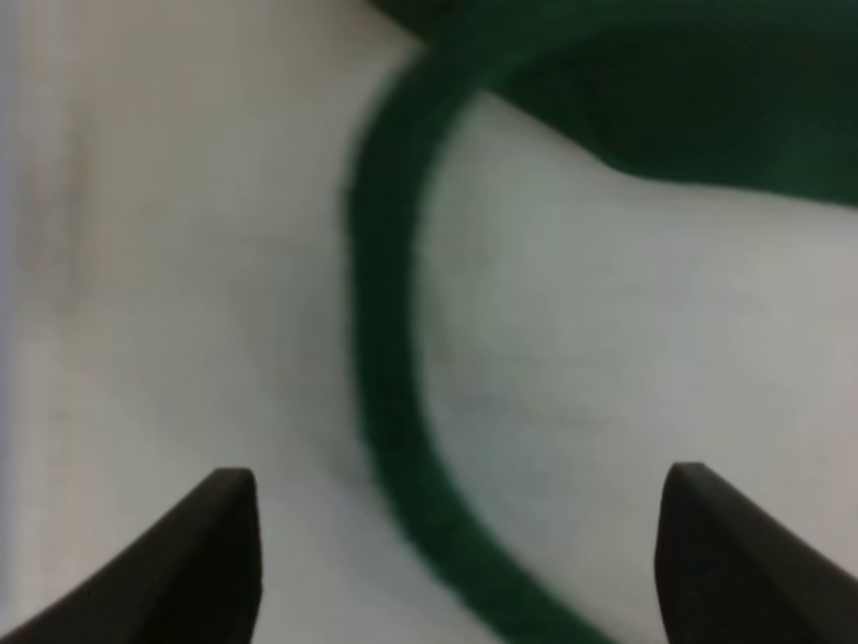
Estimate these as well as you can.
fingertips to the handle at <390, 337> = 4.3 in
